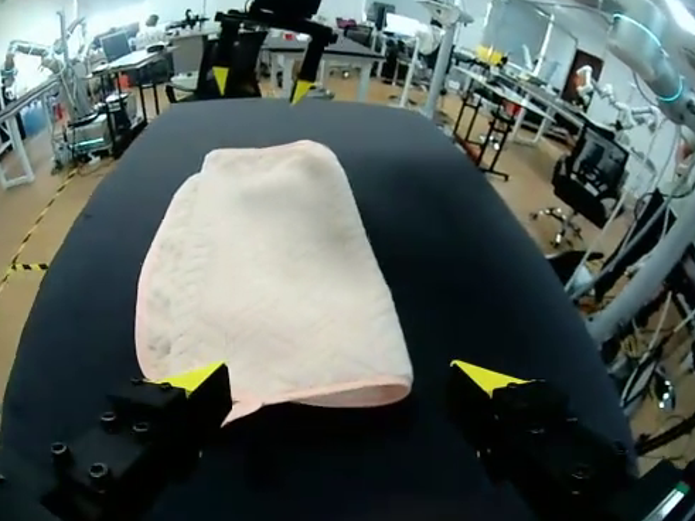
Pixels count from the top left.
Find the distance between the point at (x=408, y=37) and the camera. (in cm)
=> 264.7
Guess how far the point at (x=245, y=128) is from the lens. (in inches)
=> 19.6
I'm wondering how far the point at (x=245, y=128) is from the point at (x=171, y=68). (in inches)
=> 123.4
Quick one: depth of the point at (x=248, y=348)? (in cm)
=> 19.8
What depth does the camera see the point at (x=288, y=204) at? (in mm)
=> 323
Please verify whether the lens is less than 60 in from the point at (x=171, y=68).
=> no
